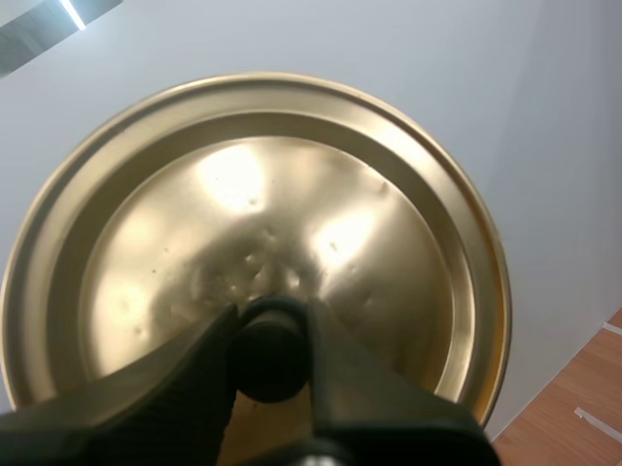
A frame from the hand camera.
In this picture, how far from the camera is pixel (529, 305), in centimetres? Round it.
about 59 cm
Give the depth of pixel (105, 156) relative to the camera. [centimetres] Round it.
about 15 cm
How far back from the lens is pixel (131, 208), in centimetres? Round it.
about 16 cm
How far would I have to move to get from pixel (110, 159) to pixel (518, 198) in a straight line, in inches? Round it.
about 21 in
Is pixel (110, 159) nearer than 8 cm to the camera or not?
no
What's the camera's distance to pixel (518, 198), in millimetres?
about 547 mm
